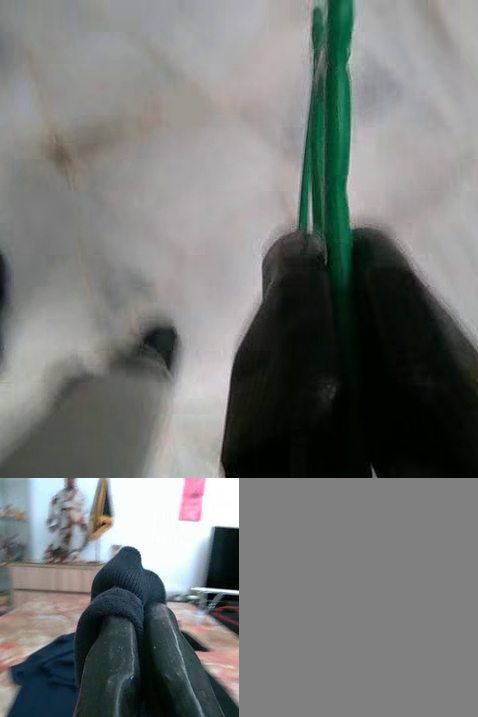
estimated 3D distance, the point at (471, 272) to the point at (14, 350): 78 centimeters
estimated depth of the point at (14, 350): 61 centimeters
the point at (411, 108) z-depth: 72 centimeters
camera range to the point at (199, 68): 66 centimeters
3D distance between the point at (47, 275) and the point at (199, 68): 40 centimeters
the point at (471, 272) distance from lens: 72 centimeters
